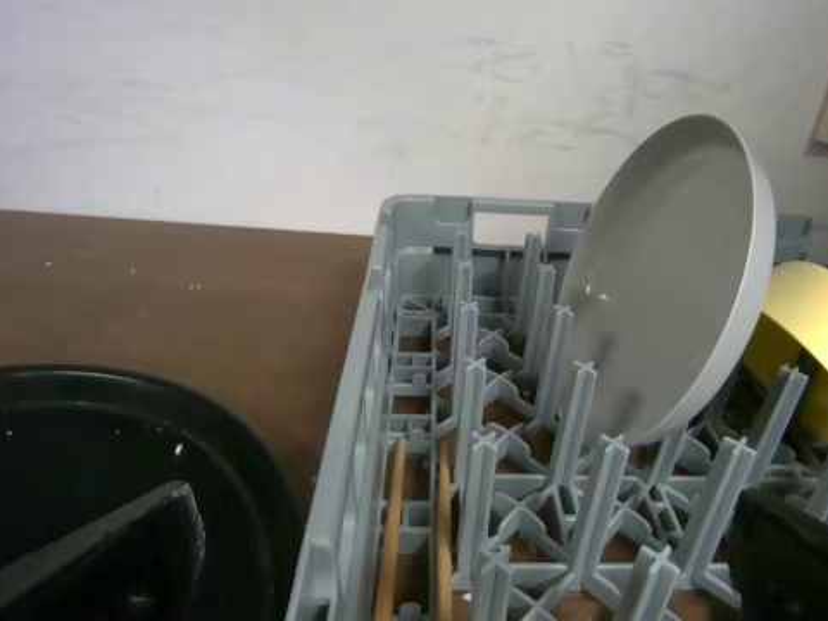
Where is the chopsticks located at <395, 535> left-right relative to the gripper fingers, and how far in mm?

33 mm left

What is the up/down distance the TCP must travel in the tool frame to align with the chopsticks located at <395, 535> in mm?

141 mm down

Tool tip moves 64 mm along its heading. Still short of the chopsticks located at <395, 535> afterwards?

yes

